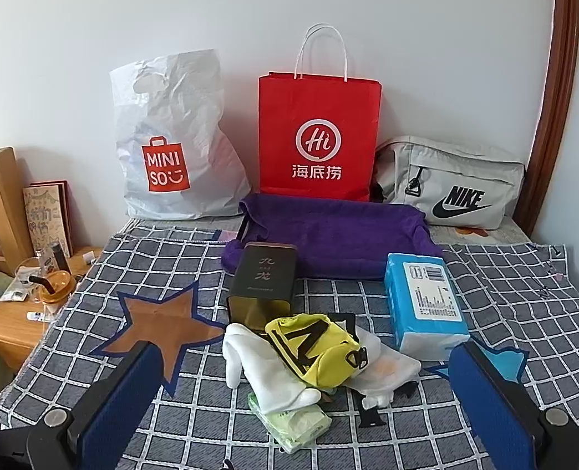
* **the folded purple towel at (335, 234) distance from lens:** 0.640m.
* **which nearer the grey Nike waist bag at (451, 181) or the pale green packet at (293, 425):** The pale green packet.
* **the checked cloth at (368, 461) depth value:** 0.280m.
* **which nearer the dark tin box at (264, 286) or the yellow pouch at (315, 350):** The yellow pouch.
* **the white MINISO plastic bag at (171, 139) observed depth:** 0.546m.
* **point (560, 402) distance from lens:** 0.303m.
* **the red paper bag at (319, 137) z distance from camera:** 0.632m.
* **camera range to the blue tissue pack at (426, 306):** 0.400m.
